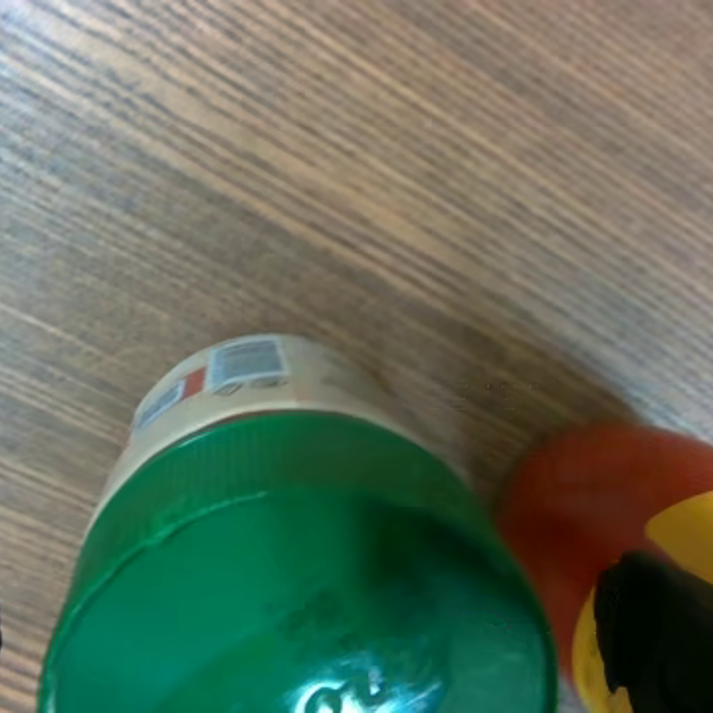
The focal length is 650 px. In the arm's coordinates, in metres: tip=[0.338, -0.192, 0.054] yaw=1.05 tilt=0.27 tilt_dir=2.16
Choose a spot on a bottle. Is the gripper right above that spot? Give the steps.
Bottle: pixel (624, 488)
Going straight down, the gripper lands at: (300, 585)
Offset right in the picture ≈ 0.072 m
Offset up in the picture ≈ -0.001 m
Picture right, in the arm's axes = (cos(yaw), sin(yaw)) = (cos(1.05), sin(1.05)) = (0.498, 0.867)
Picture up, in the arm's axes = (-sin(yaw), cos(yaw)) = (-0.867, 0.498)
Move = offset right × picture right + offset up × picture up = 0.072 × (0.498, 0.867) + (-0.001) × (-0.867, 0.498) = (0.037, 0.062) m
New position = tip + move = (0.338, -0.192) + (0.037, 0.062) = (0.375, -0.130) m
Length of the move = √(0.037² + 0.062²) = 0.072 m
Lined up (within 0.02 m)? 0.072 ≥ 0.02, so no
